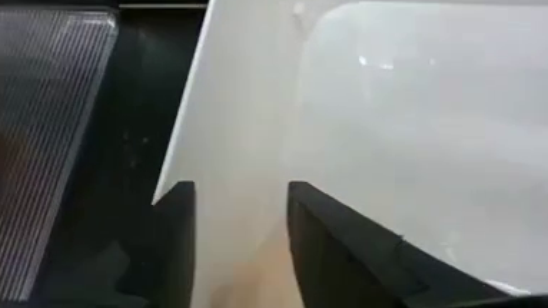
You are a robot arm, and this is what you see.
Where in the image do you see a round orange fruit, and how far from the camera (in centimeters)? no round orange fruit in this image
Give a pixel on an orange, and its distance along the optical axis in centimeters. no orange visible
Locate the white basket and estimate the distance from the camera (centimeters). (439, 131), 17.6 centimetres
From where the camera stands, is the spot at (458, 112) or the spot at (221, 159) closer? the spot at (221, 159)
